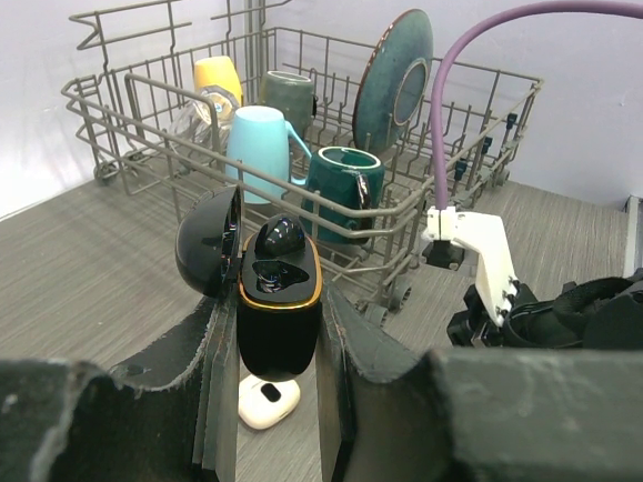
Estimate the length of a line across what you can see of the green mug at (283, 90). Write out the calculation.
Actual size ~ 9.6 cm
Edges: (265, 76), (314, 114)
Size in the image = sqrt((314 - 265)**2 + (114 - 76)**2) = 62 px
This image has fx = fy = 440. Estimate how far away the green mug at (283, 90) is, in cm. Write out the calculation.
Depth = focal length * actual size / size in the image = 440 * 9.6 / 62 = 68.1 cm
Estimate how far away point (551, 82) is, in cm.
64.5
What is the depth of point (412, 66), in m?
0.585
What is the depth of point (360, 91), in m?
0.547
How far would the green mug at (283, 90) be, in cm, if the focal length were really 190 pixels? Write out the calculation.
Depth = focal length * actual size / size in the image = 190 * 9.6 / 62 = 29.4 cm
